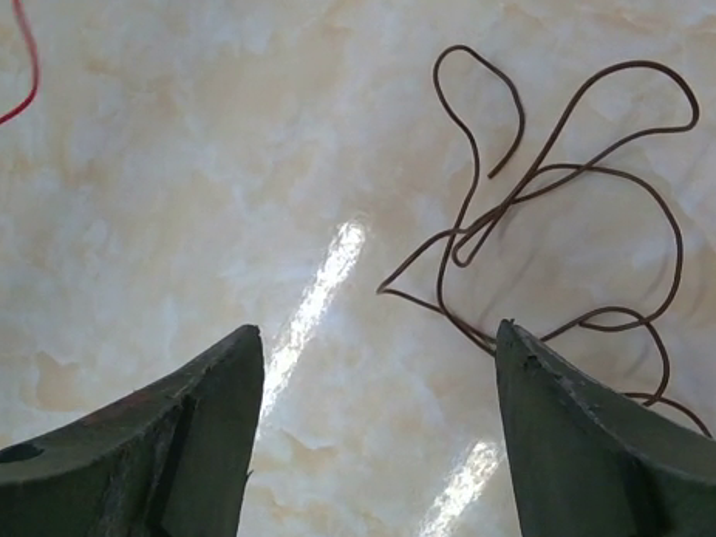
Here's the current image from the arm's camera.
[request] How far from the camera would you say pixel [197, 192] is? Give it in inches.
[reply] 11.7
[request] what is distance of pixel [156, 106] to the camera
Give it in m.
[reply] 0.312
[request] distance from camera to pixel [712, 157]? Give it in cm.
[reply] 20.5
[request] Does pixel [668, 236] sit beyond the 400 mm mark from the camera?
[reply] No
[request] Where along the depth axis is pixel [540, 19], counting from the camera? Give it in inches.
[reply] 9.2
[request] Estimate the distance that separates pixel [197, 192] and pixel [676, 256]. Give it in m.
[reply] 0.212
